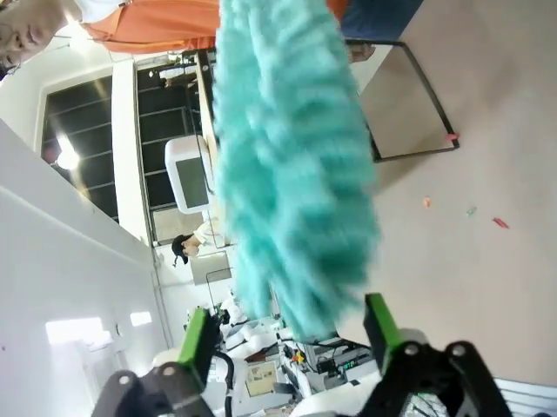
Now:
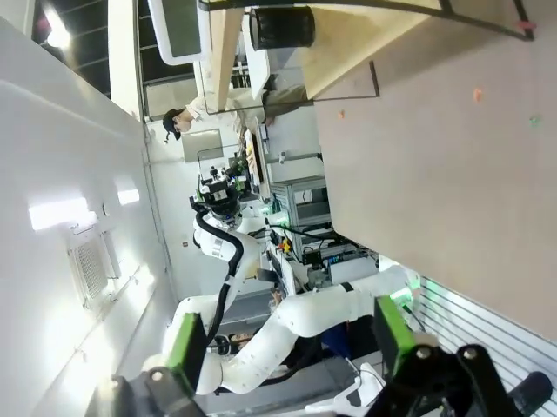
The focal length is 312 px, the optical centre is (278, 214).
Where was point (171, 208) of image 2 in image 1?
[184, 330]
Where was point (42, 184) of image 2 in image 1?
[58, 301]
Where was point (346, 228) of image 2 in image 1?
[349, 332]
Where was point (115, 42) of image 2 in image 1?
[120, 166]
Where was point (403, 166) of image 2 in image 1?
[384, 270]
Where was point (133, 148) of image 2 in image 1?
[143, 272]
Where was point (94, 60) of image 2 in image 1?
[101, 184]
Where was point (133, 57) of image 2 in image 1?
[139, 183]
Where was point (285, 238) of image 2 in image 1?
[298, 350]
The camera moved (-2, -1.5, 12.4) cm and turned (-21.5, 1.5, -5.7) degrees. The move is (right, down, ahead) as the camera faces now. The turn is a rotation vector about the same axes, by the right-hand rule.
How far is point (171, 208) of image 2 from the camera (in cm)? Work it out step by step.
In image 1: (184, 330)
Lens distortion: too large to triangulate
Depth ≈ 597.0 cm
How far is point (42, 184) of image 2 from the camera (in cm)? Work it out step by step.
In image 1: (58, 301)
Lens distortion: too large to triangulate
Depth ≈ 197.5 cm
